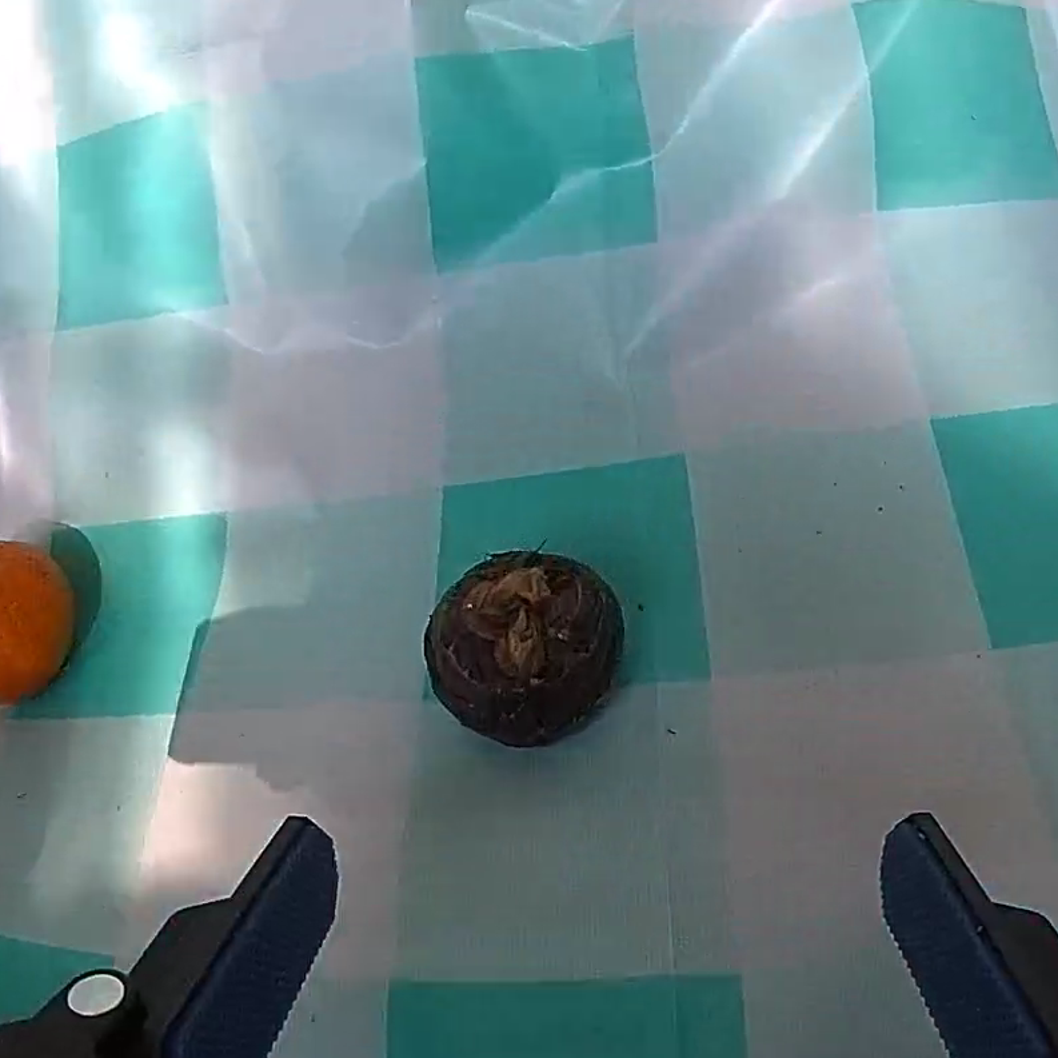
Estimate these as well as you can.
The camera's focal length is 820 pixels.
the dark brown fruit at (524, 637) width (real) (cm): 3.6
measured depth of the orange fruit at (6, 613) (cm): 15.2
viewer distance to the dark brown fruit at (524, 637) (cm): 13.8
